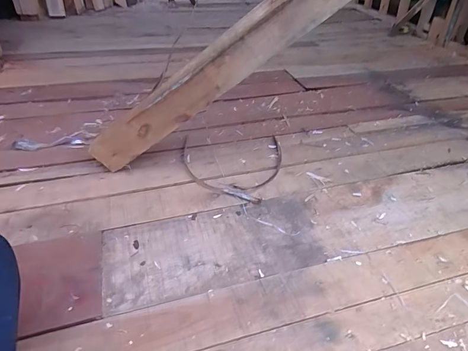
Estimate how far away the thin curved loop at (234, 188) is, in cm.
88.6
